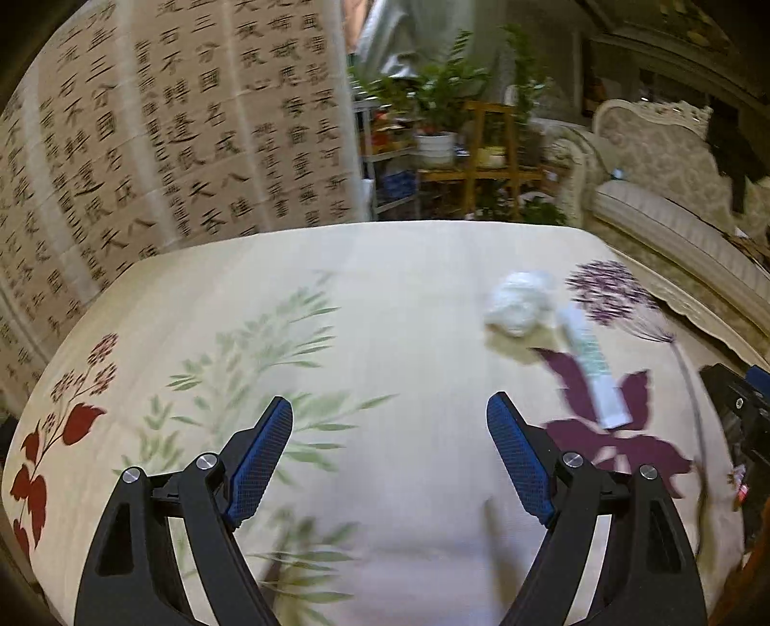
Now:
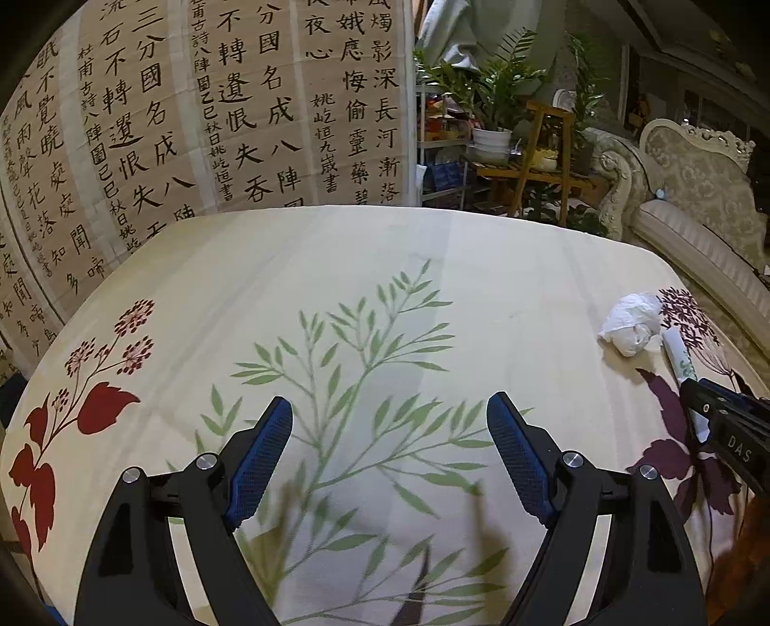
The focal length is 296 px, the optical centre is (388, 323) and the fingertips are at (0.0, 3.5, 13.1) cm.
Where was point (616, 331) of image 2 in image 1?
[494, 312]
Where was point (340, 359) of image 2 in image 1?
[241, 365]
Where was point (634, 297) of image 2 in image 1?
[518, 276]
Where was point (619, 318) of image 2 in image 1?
[497, 299]
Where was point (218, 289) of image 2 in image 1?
[163, 320]
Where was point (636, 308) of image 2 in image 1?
[513, 286]
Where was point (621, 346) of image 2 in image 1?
[504, 327]
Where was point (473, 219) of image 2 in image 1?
[377, 228]
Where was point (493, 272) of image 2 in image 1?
[382, 275]
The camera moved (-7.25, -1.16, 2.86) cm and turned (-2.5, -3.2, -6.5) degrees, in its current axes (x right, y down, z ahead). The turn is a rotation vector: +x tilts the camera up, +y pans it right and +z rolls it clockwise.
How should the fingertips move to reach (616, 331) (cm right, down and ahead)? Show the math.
Same point in image 1: (494, 312)
Lens distortion: too large to triangulate
Depth: about 15.8 cm
Right of the camera: about 15.5 cm
Down from the camera: about 0.5 cm
From the fingertips = (right, down, depth) - fingertips = (15.5, 0.5, 15.8) - (0.0, 3.5, 13.1) = (15.5, -3.0, 2.7) cm
Between the fingers? no
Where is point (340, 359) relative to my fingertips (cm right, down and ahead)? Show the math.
Same point in image 1: (241, 365)
Lens distortion: too large to triangulate
Depth: about 17.8 cm
Right of the camera = (x - centre x) * depth / focal length = (340 - 388) * 17.8 / 296 = -2.9 cm
Down from the camera = (y - centre y) * depth / focal length = (359 - 323) * 17.8 / 296 = 2.2 cm
From the fingertips = (right, down, depth) - fingertips = (-2.9, 2.2, 17.8) - (0.0, 3.5, 13.1) = (-2.9, -1.3, 4.7) cm
Between the fingers? no
